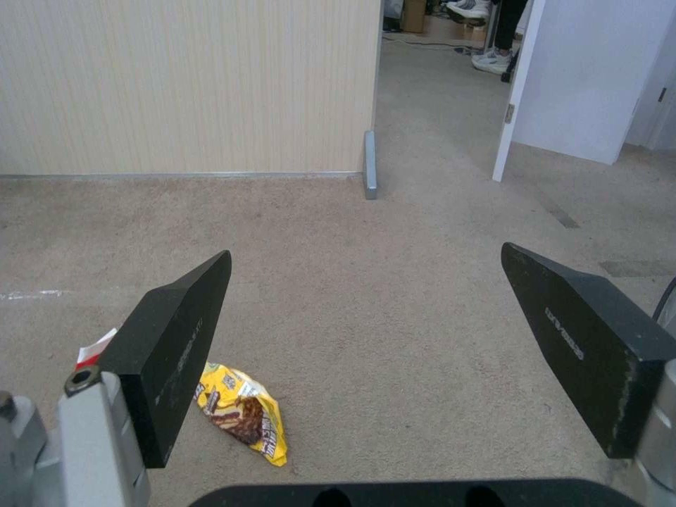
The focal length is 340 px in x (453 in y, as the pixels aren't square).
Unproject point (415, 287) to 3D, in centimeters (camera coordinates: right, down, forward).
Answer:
(17.0, 5.5, 76.1)

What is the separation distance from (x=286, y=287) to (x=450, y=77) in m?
1.92

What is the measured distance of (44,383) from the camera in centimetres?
54.4

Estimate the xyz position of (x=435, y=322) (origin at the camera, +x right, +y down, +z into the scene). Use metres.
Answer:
(0.194, 0.102, 0.690)

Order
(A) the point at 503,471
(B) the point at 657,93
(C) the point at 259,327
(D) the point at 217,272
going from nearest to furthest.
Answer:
(D) the point at 217,272
(A) the point at 503,471
(C) the point at 259,327
(B) the point at 657,93

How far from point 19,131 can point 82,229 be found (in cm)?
34.3

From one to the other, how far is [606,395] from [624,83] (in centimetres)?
154.7

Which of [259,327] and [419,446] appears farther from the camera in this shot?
[259,327]

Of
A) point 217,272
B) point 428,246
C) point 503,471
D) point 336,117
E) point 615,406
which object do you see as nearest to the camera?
point 615,406

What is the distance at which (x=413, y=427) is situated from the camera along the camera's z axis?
534 mm

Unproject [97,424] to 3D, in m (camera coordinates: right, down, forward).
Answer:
(-0.046, 0.024, 0.065)

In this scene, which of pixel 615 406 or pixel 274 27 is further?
pixel 274 27

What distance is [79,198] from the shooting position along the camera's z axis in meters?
0.92

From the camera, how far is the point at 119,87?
3.045 ft

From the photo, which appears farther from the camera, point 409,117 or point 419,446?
point 409,117

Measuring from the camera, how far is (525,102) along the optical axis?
1.30 meters

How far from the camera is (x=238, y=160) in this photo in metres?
1.07

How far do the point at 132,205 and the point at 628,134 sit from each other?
1932mm

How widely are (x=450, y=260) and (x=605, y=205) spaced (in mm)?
685

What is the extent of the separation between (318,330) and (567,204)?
0.92m

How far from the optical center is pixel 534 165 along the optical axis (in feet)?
4.32

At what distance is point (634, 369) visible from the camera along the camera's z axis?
0.08 metres

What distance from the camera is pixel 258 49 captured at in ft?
3.10
